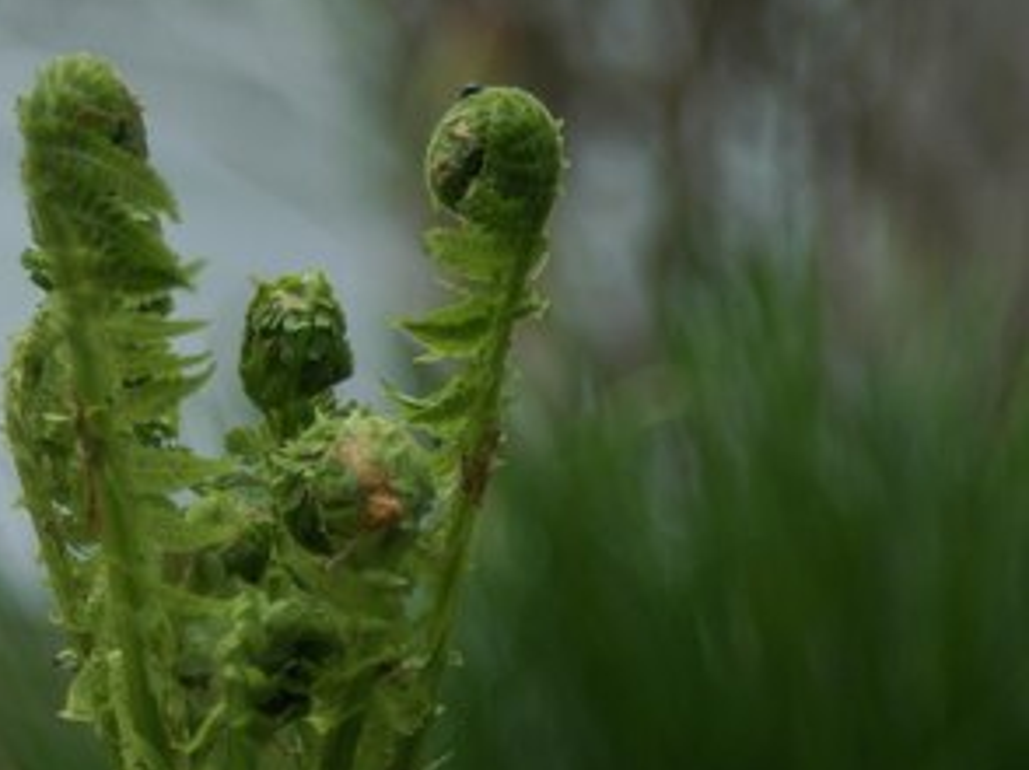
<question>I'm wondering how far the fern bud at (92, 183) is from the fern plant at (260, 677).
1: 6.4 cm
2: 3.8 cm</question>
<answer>1</answer>
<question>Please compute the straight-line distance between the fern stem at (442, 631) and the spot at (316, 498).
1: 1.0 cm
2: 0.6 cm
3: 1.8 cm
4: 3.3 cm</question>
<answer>4</answer>
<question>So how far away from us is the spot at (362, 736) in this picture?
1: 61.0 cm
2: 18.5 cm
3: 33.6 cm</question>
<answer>1</answer>
